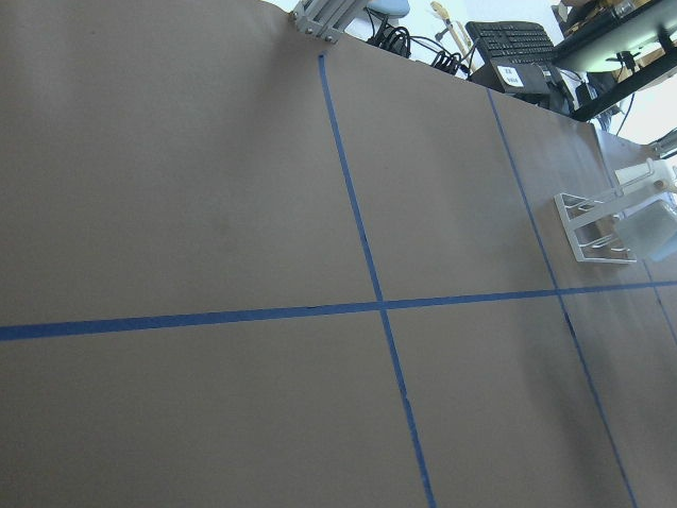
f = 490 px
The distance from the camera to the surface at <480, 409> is 595 millimetres.
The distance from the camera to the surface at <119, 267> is 405 millimetres.
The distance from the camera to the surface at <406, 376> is 545 millimetres.
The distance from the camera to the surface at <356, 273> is 557 millimetres.
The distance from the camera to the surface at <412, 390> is 544 millimetres.
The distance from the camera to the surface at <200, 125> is 503 millimetres.
